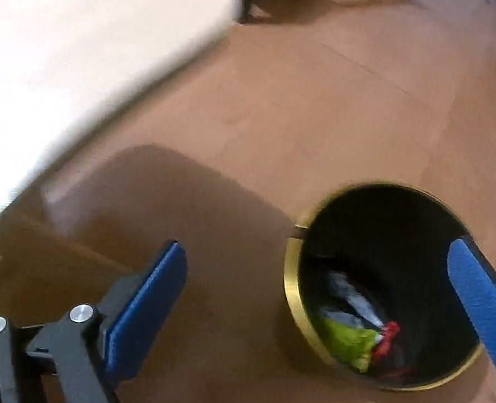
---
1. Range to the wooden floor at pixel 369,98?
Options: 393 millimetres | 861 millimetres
861 millimetres
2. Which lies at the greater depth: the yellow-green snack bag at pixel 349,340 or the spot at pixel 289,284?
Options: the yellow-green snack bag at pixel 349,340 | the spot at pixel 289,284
the yellow-green snack bag at pixel 349,340
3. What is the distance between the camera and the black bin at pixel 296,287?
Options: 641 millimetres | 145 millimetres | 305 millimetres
305 millimetres
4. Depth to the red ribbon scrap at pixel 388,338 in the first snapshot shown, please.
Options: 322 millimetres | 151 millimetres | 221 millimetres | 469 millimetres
469 millimetres
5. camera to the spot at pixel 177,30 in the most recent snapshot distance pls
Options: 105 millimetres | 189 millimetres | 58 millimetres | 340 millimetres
189 millimetres
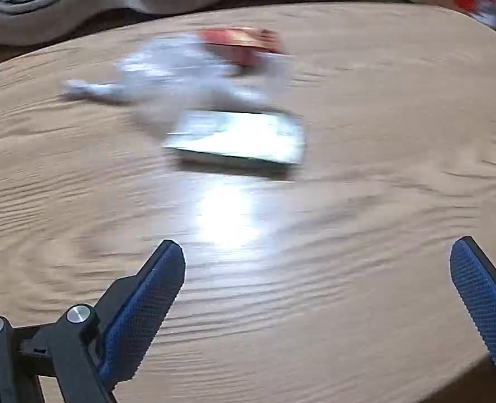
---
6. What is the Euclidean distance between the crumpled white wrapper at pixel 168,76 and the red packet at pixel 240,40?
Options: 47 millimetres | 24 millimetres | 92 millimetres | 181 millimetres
92 millimetres
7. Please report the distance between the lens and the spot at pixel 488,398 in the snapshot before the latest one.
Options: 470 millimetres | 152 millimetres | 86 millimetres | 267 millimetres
470 millimetres
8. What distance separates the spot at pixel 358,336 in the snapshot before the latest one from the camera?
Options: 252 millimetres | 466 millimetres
466 millimetres
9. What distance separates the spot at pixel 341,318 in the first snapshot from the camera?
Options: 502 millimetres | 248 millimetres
502 millimetres
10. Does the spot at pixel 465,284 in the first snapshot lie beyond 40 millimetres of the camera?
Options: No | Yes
Yes
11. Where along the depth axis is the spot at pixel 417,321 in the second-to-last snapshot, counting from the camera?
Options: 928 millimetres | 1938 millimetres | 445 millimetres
445 millimetres
